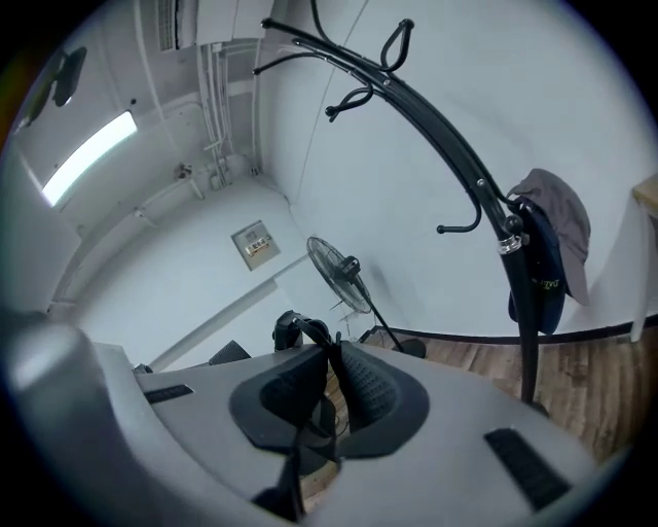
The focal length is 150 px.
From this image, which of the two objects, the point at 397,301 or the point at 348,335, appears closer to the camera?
the point at 397,301

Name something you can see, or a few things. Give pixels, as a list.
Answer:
- garments (551, 242)
- thin strap (301, 437)

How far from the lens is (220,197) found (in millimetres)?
2028

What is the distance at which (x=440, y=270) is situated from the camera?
0.953 meters

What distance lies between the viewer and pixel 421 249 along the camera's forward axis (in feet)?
3.288

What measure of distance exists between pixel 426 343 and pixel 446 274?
894mm

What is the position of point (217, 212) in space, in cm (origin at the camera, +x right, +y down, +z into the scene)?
(-172.9, -80.6, 196.5)

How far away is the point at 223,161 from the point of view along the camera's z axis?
168.8 cm

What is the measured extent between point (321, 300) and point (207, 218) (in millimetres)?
2098

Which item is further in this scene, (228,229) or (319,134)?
(228,229)

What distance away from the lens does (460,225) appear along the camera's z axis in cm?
69.7

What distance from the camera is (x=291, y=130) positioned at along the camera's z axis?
4.231 feet

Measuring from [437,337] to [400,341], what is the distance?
500 millimetres

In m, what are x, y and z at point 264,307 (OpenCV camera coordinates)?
(-0.910, 0.558, 1.967)

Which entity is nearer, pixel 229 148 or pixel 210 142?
pixel 210 142

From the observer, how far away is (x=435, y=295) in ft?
3.606

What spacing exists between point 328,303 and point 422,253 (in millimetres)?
1515

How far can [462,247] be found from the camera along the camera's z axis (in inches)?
29.48
